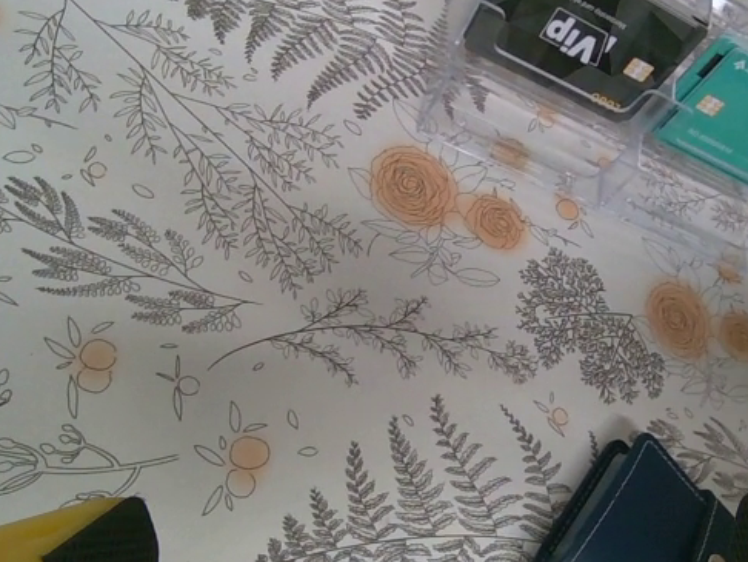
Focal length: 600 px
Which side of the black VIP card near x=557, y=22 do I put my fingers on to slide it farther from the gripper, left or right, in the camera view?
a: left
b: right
a: left
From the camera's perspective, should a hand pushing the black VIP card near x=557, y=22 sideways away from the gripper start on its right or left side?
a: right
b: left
b: left
